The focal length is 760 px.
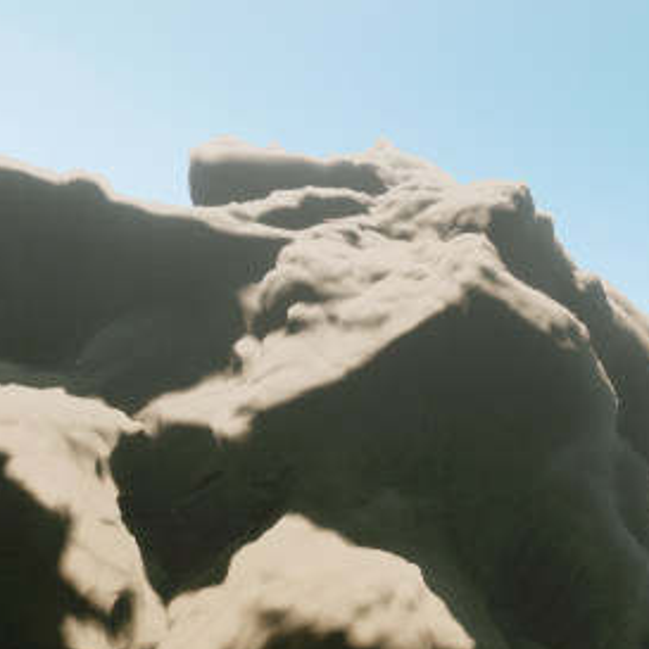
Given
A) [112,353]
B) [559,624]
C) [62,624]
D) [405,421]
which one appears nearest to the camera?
[62,624]

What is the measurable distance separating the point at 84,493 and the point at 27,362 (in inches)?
799

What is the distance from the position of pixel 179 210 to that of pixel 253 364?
44.4 feet

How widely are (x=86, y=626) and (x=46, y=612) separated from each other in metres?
1.26

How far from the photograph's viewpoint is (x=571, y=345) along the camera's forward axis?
42970mm

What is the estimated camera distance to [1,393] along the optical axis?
104ft

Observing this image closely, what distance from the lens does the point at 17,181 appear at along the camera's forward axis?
49.3 meters

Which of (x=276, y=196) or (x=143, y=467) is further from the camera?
(x=276, y=196)

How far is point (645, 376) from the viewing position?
61785 mm

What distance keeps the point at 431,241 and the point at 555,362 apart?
490 inches

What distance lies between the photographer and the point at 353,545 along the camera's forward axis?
31.8 meters

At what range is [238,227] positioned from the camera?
49903 mm

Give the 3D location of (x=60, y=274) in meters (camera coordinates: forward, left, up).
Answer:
(49.40, 15.62, 3.32)

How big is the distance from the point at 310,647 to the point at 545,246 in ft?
141

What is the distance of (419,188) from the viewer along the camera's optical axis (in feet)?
196

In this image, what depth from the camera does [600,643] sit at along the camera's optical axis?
117ft

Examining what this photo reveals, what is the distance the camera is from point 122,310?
4944 cm

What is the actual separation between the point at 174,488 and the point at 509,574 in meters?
16.5

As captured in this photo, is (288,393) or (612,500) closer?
(288,393)

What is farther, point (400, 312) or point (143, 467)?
point (400, 312)

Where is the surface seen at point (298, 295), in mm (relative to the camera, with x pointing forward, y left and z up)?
(44715, 1195, 1773)

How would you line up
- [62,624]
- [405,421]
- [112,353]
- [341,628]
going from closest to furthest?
[62,624], [341,628], [405,421], [112,353]

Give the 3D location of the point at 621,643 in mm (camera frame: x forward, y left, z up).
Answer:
(37615, -14717, -15408)
